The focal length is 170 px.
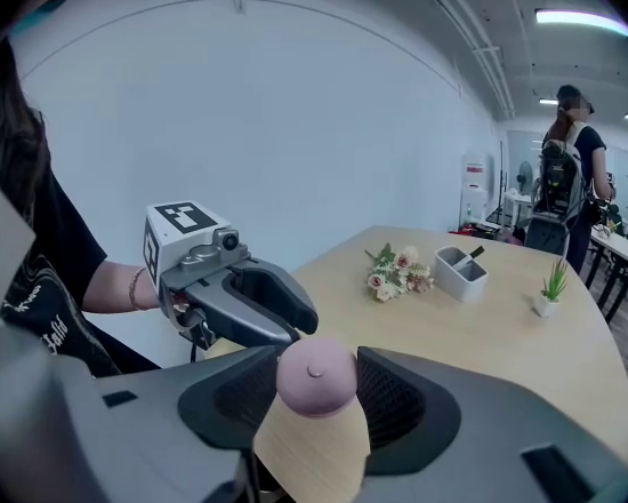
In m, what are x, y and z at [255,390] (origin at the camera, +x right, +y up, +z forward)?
(-0.029, -0.068, 0.067)

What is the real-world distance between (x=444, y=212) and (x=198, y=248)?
2127 mm

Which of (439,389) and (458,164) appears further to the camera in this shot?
(458,164)

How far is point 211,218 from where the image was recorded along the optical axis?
0.591 ft

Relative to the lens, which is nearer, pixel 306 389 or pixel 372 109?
pixel 306 389

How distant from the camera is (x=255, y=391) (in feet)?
0.220

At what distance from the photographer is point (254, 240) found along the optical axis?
729mm

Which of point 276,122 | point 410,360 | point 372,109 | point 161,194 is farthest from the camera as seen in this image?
point 372,109

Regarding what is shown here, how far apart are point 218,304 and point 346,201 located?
89.2 centimetres

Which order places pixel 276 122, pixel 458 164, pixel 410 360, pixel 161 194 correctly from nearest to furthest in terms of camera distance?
pixel 410 360 < pixel 161 194 < pixel 276 122 < pixel 458 164

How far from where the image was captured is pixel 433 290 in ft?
1.276

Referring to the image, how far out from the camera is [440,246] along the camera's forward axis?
606 millimetres

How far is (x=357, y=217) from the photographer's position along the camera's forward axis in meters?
0.979

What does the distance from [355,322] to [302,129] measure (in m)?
0.819

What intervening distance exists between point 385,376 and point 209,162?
783 millimetres

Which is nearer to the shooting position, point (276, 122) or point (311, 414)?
point (311, 414)

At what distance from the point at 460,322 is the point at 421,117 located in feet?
5.361

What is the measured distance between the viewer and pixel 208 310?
0.117 m

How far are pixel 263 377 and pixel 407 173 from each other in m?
1.421

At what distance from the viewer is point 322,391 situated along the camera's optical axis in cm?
7.9

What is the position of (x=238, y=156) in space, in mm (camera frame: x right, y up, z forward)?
(-304, 387, 619)

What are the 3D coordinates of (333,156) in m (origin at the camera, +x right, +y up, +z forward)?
(0.100, 0.488, 0.821)

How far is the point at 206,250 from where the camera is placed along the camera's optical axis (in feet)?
0.493
